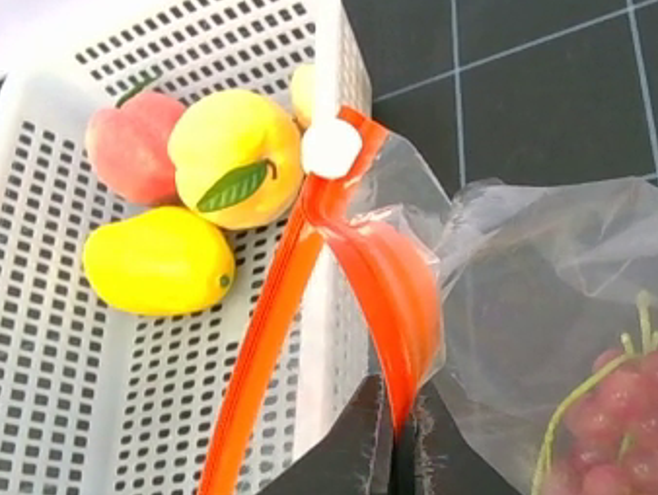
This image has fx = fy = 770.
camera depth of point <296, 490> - 9 cm
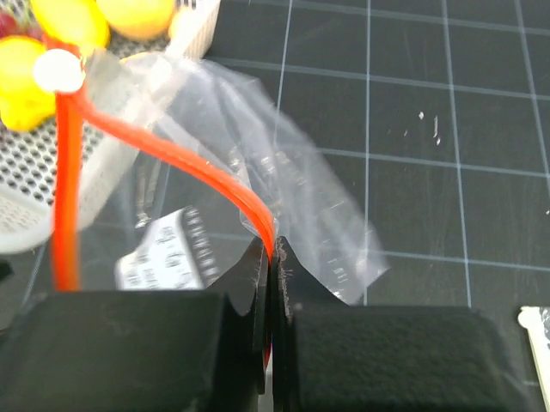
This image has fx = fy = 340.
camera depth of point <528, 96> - 41 cm
